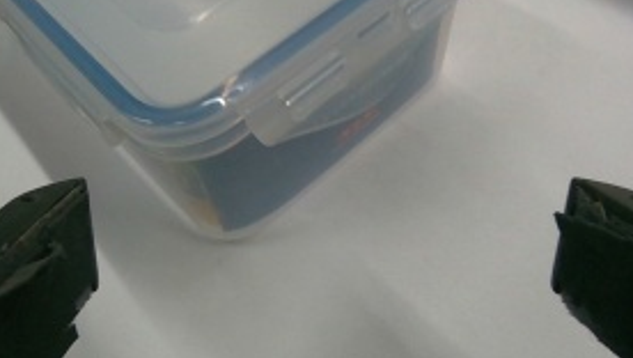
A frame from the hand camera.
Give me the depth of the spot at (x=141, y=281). approx. 160 mm
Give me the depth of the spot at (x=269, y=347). approx. 147 mm
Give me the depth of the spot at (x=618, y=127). approx. 181 mm
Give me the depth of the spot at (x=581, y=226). approx. 86 mm
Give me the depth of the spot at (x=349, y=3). approx. 123 mm
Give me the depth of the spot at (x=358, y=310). approx. 151 mm
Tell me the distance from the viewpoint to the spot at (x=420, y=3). approx. 137 mm
